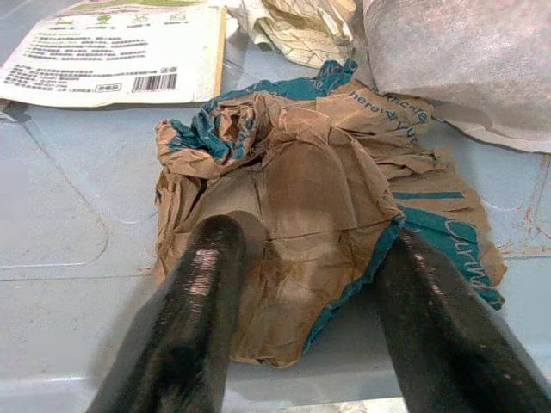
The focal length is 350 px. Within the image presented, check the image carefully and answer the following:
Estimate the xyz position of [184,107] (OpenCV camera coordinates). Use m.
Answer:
(-0.045, -0.049, 0.166)

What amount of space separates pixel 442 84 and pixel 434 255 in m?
0.070

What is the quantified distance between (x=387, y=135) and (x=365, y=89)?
0.076 ft

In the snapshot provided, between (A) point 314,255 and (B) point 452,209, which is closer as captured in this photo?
(A) point 314,255

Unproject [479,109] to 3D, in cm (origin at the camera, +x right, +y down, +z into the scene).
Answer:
(7.5, -3.8, 12.9)

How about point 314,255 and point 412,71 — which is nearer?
point 314,255

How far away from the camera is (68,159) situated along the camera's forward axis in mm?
146

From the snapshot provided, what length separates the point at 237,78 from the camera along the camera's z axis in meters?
0.195

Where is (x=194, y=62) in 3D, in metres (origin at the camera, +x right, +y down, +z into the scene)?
(-0.043, -0.075, 0.175)

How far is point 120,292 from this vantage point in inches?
4.16

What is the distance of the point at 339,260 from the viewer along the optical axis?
0.097 meters

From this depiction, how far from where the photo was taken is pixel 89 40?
0.187 meters

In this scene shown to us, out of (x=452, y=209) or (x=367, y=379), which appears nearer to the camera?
(x=367, y=379)

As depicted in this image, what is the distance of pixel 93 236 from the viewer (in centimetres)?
11.9

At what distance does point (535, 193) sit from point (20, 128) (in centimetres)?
22.5

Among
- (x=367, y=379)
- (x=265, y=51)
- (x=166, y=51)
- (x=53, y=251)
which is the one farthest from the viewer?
(x=265, y=51)

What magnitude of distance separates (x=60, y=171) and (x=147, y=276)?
69mm

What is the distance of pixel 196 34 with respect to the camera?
18.7 cm

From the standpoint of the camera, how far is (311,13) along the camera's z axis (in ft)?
0.670

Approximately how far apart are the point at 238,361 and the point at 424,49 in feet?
0.390

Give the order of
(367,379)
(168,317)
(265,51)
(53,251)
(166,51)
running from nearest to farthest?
(168,317)
(367,379)
(53,251)
(166,51)
(265,51)

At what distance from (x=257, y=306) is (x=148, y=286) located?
0.115 ft

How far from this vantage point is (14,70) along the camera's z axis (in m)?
0.169
